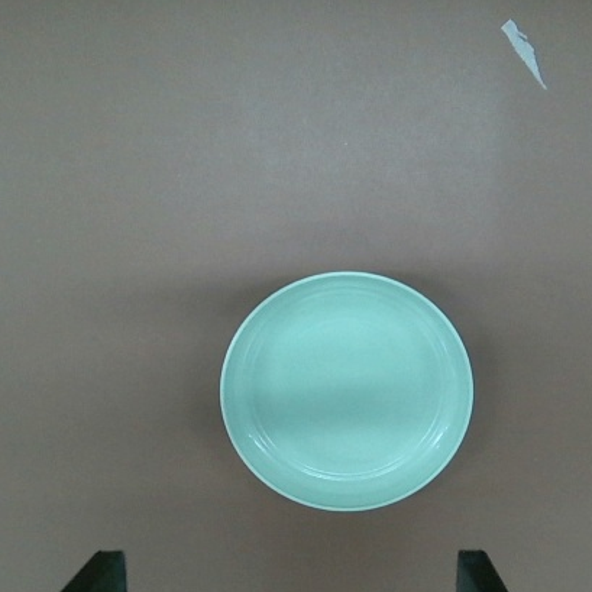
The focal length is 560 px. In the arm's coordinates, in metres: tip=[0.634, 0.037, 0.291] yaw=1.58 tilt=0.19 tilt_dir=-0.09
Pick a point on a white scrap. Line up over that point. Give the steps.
White scrap: at (521, 47)
Going straight down, the gripper lands at: (321, 327)
Error right in the image ≈ 0.149 m
Error up in the image ≈ 0.202 m
Image right, in the arm's axes = (cos(yaw), sin(yaw)) = (cos(1.58), sin(1.58)) = (-0.009, 1.000)
Image up, in the arm's axes = (-sin(yaw), cos(yaw)) = (-1.000, -0.009)
Move = error right × image right + error up × image up = 0.149 × (-0.009, 1.000) + 0.202 × (-1.000, -0.009) = (-0.203, 0.147) m
Target = tip + move = (0.634, 0.037) + (-0.203, 0.147) = (0.431, 0.184) m
Length of the move = √((-0.203)² + 0.147²) = 0.251 m
Lined up to begin with (within 0.02 m)? 0.251 ≥ 0.02, so no
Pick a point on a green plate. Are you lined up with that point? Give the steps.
Green plate: at (348, 374)
Going straight down, the gripper lands at: (321, 327)
Error right in the image ≈ 0.020 m
Error up in the image ≈ -0.038 m
Image right, in the arm's axes = (cos(yaw), sin(yaw)) = (cos(1.58), sin(1.58)) = (-0.009, 1.000)
Image up, in the arm's axes = (-sin(yaw), cos(yaw)) = (-1.000, -0.009)
Move = error right × image right + error up × image up = 0.020 × (-0.009, 1.000) + (-0.038) × (-1.000, -0.009) = (0.038, 0.020) m
Target = tip + move = (0.634, 0.037) + (0.038, 0.020) = (0.672, 0.057) m
Length of the move = √(0.038² + 0.020²) = 0.043 m
Lined up (within 0.02 m)? 0.043 ≥ 0.02, so no
